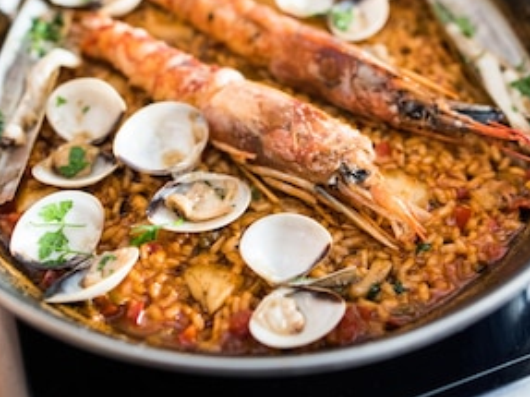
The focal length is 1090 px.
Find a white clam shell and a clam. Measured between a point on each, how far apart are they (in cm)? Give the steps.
White clam shell: at (200, 202), depth ≈ 36.7 cm
Clam: at (15, 102), depth ≈ 39.8 cm
Gap across the image ≈ 7.9 cm
Depth gap = 39.8 − 36.7 = 3.1 cm
Straight-line distance = √(gap across the image² + depth gap²) = √(7.9² + 3.1²) = 8.5 cm
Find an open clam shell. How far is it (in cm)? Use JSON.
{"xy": [490, 45], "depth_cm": 42.1}
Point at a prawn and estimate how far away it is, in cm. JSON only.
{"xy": [333, 65], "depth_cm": 40.4}
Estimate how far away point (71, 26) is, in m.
0.43
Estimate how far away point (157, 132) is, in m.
0.39
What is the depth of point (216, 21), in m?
0.43
